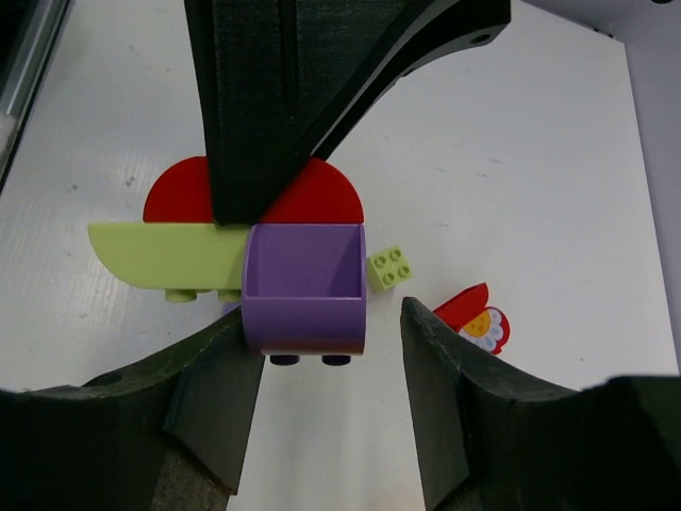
From this view, does the purple lego seen at (303, 286) appear narrower than 1 cm?
1: No 2: Yes
1
to bring the pale green lego seen at (388, 268) to the purple lego seen at (303, 286), closer to camera or farther from camera?
1: closer 2: farther
1
